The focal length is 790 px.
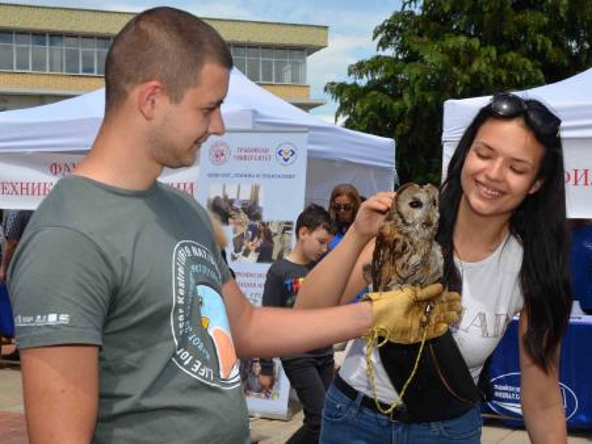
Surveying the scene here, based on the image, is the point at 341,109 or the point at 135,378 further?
the point at 341,109

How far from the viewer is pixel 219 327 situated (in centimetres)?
162

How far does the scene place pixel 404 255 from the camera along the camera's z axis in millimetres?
1975

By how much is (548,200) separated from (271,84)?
4906 cm

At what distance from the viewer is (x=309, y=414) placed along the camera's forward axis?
4653 millimetres

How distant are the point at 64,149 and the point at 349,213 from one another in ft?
8.92

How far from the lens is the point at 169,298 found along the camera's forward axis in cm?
146

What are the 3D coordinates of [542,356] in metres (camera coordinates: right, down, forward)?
(0.74, 0.40, 2.33)

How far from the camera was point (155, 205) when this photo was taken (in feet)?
5.10

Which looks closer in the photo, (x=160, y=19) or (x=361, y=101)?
(x=160, y=19)

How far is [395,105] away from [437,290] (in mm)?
18904

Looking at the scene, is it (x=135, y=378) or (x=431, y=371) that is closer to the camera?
(x=135, y=378)

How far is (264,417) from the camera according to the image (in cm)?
671

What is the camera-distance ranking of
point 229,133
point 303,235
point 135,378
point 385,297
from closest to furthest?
point 135,378 → point 385,297 → point 303,235 → point 229,133

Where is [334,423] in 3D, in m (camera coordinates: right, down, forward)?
(0.11, 0.59, 2.30)

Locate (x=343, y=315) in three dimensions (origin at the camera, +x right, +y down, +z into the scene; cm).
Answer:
(12, 24, 202)

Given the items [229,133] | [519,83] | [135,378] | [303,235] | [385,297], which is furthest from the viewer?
[519,83]

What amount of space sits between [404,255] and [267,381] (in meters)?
4.64

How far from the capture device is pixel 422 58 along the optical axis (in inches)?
825

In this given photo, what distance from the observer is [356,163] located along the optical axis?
29.3 feet

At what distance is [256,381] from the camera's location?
21.6 feet

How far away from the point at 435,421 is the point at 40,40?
49.3 metres

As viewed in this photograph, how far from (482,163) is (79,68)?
1928 inches
